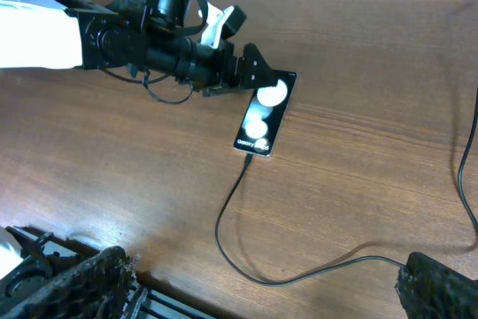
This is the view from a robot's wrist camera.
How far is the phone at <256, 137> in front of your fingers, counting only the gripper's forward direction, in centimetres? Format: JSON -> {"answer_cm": 39.6}
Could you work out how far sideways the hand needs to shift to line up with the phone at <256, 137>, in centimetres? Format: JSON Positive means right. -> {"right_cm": -2.4}
